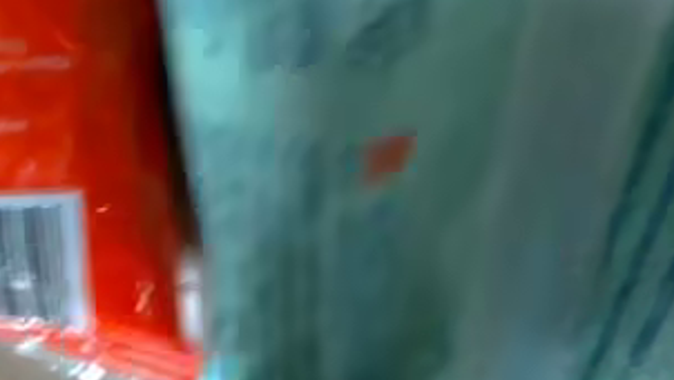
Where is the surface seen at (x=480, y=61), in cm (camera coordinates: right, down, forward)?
(1.5, -1.4, 8.0)

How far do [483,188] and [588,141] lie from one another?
0.49 inches

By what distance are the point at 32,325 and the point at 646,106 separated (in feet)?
0.241

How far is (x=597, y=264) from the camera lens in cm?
8.8

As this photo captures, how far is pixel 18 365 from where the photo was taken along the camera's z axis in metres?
0.117

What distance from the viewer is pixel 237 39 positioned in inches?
2.94

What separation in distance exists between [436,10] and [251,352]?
4.5 centimetres

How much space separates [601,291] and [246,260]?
0.042 metres

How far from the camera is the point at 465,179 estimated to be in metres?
0.084

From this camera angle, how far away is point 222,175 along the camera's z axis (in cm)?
8.0

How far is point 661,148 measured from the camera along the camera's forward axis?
0.083 m

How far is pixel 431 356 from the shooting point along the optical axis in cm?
9.1

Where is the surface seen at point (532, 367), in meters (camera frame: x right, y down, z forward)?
(0.024, 0.022, 0.093)

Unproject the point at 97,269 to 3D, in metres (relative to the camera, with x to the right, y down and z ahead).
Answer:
(-0.027, 0.009, 0.079)

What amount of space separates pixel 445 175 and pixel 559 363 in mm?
29

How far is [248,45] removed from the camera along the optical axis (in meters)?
0.075

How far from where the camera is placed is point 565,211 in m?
0.086

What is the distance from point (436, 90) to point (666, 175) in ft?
0.091
